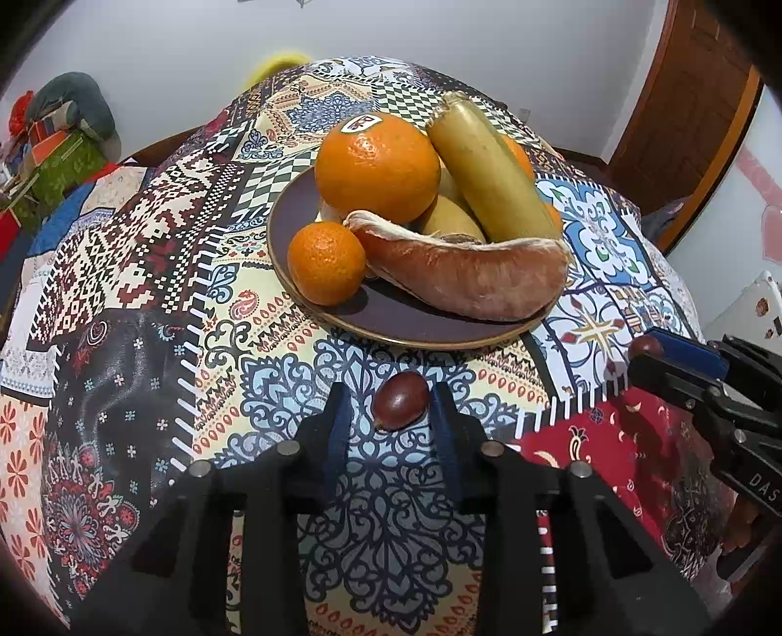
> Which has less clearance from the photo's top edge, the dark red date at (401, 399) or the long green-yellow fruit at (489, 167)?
the long green-yellow fruit
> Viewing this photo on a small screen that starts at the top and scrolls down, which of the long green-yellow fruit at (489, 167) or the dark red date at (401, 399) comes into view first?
the long green-yellow fruit
